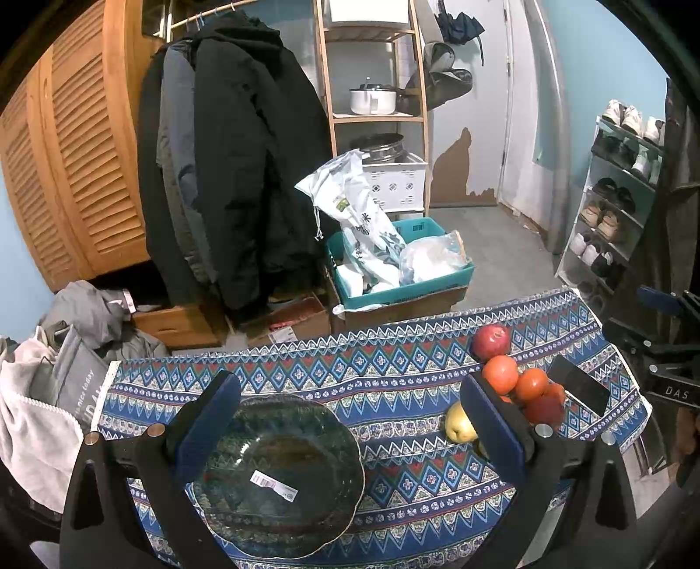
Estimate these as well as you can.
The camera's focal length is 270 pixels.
Work out whether the spot at (x=341, y=440) or the matt woven tablecloth at (x=394, y=372) is the more distant one.
Answer:
The matt woven tablecloth at (x=394, y=372) is deeper.
Estimate the distance that separates the matt woven tablecloth at (x=394, y=372) and the spot at (x=361, y=79). In millimeters, please.
Answer:
~1009 mm
How far is the spot at (x=499, y=217) from the spot at (x=515, y=152), in millimeters?
Answer:
Approximately 500 mm.
Does the camera see the spot at (x=515, y=152) from a shorter distance than the spot at (x=396, y=164)? Reply YES or NO.
Answer:
NO
Find the distance between the spot at (x=455, y=153) and the camera. In millimeters, please.
Answer:
Depth: 1476 mm.
In this picture, how far from the camera is the spot at (x=361, y=79), in millimeters?
Answer:
Maybe 774 mm.
depth from camera for the spot at (x=499, y=217)
In millimeters, please.
Answer:
The depth is 1609 mm.
